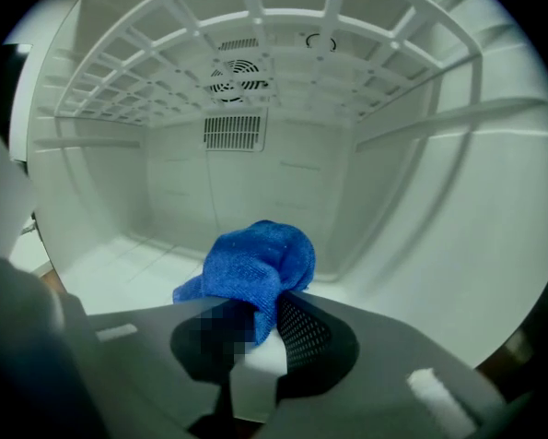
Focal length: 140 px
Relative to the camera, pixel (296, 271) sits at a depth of 0.102 m.
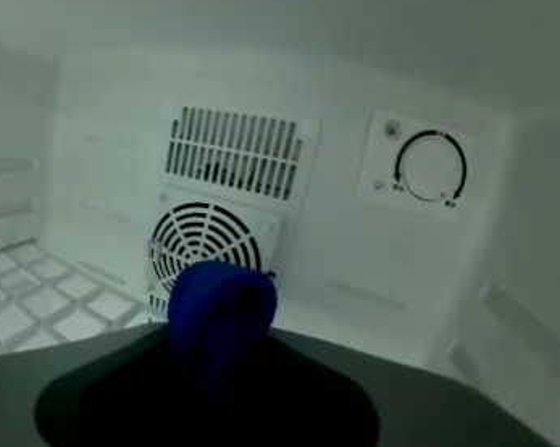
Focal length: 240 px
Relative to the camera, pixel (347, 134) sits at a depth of 0.137 m.
